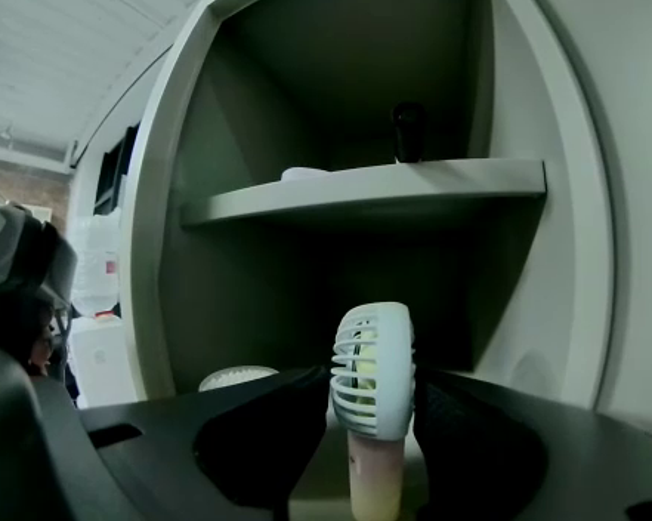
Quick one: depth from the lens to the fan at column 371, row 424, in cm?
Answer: 7.5cm
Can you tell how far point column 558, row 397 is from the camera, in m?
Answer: 0.063m
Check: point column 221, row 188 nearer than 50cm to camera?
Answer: Yep
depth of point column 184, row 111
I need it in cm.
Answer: 16.3cm
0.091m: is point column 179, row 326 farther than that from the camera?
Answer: Yep
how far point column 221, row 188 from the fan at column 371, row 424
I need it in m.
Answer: 0.267m
